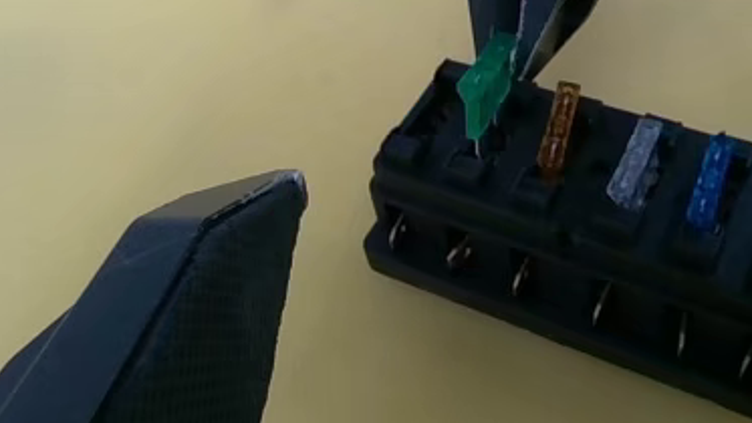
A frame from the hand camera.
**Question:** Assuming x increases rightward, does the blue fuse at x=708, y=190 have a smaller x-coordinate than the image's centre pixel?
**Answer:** No

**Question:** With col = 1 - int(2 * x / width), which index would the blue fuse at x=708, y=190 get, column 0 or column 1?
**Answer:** Column 0

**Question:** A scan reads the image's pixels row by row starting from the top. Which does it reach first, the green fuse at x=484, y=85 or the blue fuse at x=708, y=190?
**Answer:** The green fuse

